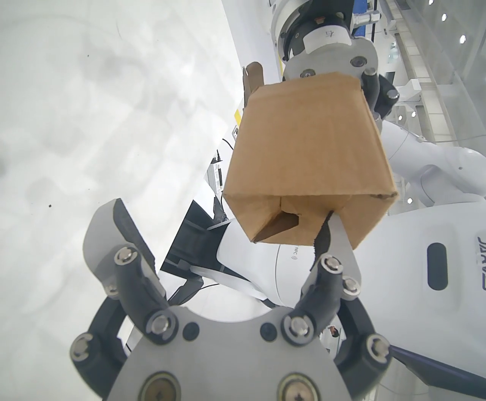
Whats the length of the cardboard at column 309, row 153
0.127 metres

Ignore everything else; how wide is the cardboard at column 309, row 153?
0.079 metres

